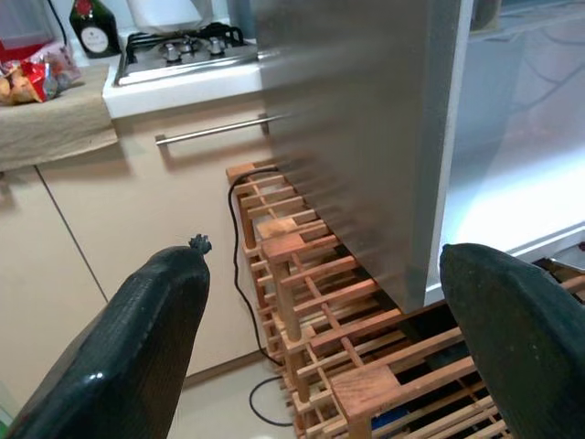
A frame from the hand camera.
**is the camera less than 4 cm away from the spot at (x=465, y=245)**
No.

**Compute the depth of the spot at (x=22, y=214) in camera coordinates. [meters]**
0.610 m, roughly.

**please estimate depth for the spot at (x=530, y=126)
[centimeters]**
It's about 57.9 cm away.

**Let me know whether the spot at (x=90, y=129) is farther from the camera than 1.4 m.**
No.

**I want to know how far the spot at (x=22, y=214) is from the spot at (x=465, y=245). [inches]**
The distance is about 28.1 in.

